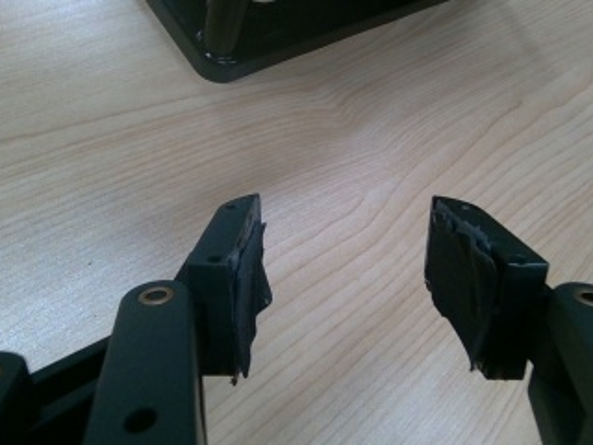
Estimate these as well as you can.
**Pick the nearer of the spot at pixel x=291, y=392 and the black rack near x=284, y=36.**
The spot at pixel x=291, y=392.

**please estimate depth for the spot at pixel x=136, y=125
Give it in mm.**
About 173 millimetres.

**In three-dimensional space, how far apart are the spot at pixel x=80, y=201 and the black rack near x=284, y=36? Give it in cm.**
About 12.6 centimetres.

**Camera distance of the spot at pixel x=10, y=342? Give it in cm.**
About 13.2 centimetres.

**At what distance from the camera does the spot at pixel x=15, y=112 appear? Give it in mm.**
About 159 millimetres.

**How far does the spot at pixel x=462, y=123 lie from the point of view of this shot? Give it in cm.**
About 24.2 centimetres.

